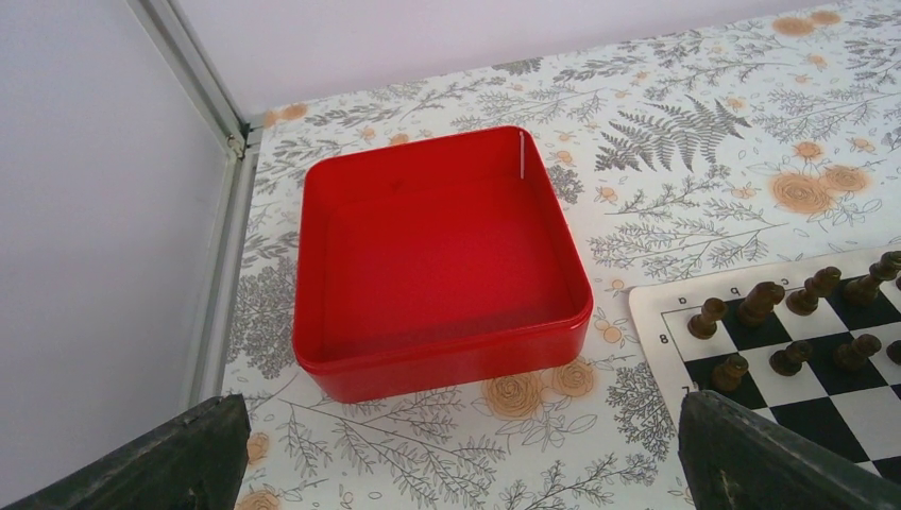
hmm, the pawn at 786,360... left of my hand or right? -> Right, I think.
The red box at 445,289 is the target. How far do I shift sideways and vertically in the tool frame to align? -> It's 0.4 inches left and 4.0 inches down in the gripper's frame.
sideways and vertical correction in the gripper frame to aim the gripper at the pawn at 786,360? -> To center the pawn at 786,360 on the tool axis, the gripper moves 8.0 inches right and 4.3 inches down.
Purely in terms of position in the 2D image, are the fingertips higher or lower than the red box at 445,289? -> The fingertips are lower in the 2D image.
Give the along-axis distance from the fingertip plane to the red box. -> Approximately 9.2 inches.
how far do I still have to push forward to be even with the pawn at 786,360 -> The pawn at 786,360: 6.3 inches.
